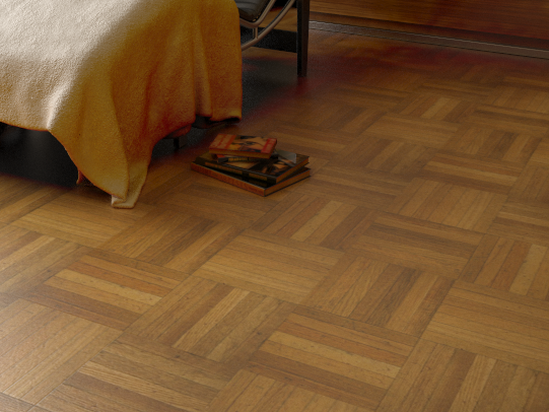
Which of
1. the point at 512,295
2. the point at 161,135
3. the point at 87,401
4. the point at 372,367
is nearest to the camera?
the point at 87,401

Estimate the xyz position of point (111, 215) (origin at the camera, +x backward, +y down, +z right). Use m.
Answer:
(-2.27, 0.02, -0.41)

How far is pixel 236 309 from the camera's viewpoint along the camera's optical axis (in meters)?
1.88

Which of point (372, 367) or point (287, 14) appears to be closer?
point (372, 367)

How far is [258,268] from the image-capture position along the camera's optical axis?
204cm

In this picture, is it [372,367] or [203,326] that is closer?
[372,367]

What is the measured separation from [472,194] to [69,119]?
109 centimetres

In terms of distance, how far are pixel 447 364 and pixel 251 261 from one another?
536 millimetres

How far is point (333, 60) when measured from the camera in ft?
12.1

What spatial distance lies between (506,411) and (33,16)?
5.26ft

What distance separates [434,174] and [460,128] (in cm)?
43

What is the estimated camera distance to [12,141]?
8.96ft

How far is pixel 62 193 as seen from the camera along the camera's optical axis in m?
2.39

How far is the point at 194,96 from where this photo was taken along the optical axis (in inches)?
104

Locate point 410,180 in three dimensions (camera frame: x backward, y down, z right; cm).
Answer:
(-253, -7, 38)

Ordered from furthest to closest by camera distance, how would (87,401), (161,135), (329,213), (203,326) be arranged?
(161,135) → (329,213) → (203,326) → (87,401)

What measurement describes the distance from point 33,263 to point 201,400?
629 mm

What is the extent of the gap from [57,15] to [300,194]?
83 centimetres

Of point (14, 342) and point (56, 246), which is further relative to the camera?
point (56, 246)

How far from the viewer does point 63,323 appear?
5.95 ft

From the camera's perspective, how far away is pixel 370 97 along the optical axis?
10.6ft

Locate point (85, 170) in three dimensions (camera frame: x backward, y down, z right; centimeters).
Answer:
(-230, -9, -48)

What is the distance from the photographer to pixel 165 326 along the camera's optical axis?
181 centimetres
